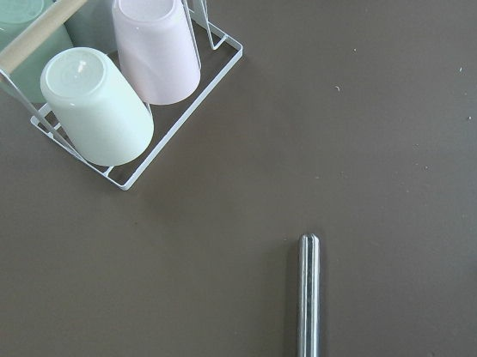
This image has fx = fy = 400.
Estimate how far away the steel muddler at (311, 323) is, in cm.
41.8
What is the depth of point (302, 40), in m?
0.523
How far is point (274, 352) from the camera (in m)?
0.426
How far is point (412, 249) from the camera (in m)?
0.471
